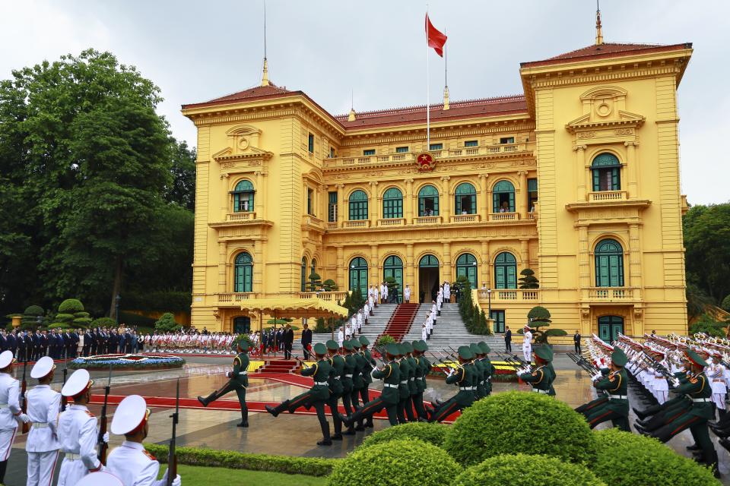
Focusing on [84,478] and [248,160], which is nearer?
[84,478]

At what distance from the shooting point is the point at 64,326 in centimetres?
3409

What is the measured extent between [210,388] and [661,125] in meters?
27.8

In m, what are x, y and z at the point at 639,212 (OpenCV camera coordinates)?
(14.97, -1.68, 33.09)

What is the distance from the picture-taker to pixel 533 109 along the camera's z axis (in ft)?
131

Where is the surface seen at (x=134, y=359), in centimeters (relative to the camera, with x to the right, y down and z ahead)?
(-1014, 513, 2662)

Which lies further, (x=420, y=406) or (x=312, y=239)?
(x=312, y=239)

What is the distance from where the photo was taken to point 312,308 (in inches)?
1038

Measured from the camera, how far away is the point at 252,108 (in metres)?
40.1

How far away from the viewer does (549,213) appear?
34812 mm

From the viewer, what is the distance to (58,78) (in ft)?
144

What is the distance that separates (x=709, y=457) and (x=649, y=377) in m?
6.42

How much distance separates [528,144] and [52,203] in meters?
31.9

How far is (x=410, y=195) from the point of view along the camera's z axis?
1652 inches

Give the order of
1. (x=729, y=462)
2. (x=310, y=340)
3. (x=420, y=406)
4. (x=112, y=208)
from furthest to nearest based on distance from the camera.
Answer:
1. (x=112, y=208)
2. (x=310, y=340)
3. (x=420, y=406)
4. (x=729, y=462)

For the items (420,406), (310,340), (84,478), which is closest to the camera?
(84,478)

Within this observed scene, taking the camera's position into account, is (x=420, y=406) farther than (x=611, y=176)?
No

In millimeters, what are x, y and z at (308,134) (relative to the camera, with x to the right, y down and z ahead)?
(-3887, -7487, 41594)

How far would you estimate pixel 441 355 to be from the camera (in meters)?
28.3

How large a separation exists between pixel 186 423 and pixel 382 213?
98.6 ft

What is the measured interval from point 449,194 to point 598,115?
10.9 metres

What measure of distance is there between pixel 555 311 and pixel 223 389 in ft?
81.0

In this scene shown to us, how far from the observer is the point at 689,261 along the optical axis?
52.8m
